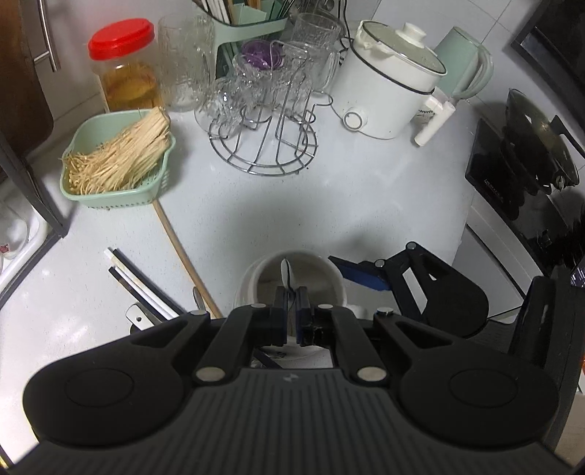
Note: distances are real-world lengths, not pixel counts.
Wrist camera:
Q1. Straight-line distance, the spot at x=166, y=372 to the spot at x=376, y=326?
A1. 70 mm

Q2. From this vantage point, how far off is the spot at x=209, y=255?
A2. 310 mm

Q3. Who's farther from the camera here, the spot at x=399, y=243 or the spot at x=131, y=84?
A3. The spot at x=399, y=243

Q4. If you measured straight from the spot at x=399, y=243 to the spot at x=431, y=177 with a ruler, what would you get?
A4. 189 mm

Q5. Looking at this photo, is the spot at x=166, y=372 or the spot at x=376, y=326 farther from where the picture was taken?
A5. The spot at x=376, y=326

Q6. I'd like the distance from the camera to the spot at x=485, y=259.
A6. 533 mm

